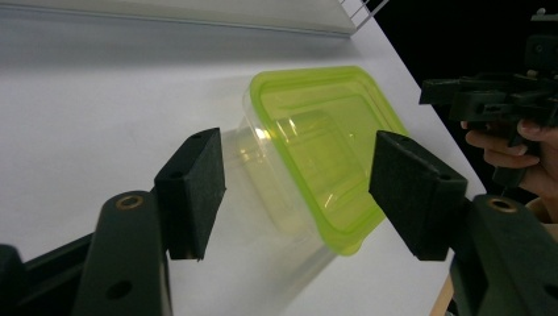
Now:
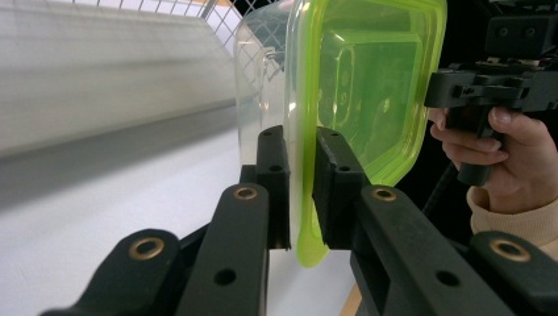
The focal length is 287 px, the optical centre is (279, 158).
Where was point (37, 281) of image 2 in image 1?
[144, 146]
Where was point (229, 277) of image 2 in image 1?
on the gripper
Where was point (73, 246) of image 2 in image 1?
[177, 123]
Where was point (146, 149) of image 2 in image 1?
[248, 51]
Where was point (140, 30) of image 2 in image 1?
out of view
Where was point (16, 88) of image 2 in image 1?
out of view
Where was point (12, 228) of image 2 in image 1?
[122, 87]
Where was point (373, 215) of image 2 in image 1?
on the gripper
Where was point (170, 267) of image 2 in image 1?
on the gripper
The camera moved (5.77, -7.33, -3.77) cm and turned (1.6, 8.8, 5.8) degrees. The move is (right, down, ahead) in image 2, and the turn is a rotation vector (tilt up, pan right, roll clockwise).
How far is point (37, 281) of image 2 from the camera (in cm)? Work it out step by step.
In image 1: (144, 146)
Lens distortion: small
With the camera's turn undone = (144, 146) rotated by (-1.6, -8.8, -5.8) degrees = (85, 171)
Disparity in y = 171 - 281 = -110 px
Pixels from centre = 171 - 158 = 13 px
Depth = (focal length × move down - pixels from centre × move ahead) / disparity = (287 × (-7.33) - 13 × (-3.77)) / (-110) = (-2103.71 - (-49.01)) / (-110) = -2054.7 / (-110) = 18.7 cm
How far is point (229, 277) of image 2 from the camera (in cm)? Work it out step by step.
In image 1: it moves with the camera, so can't triangulate
Estimated depth ≈ 5.2 cm
